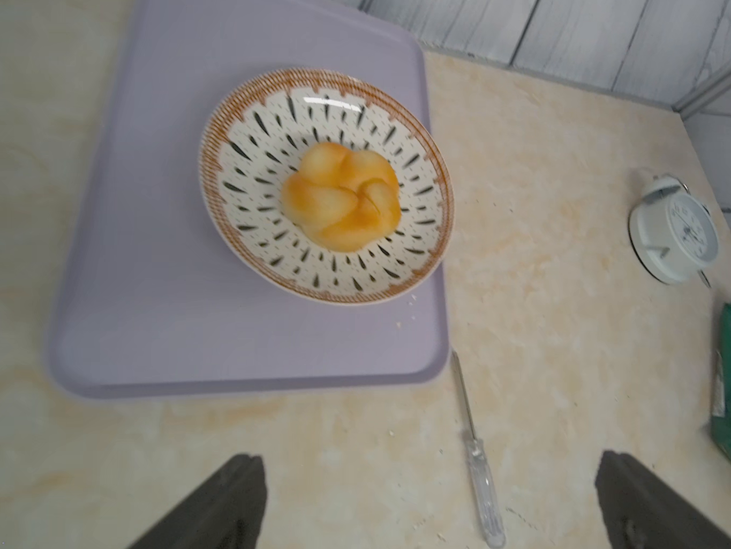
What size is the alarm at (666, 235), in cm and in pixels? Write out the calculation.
True size ≈ 12.3 cm
Edges: (639, 260), (701, 203)
Size in pixels = √((701 − 639)² + (260 − 203)²) = 84 px
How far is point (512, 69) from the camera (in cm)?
53.3
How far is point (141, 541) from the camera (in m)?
0.066
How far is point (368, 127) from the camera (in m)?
0.342
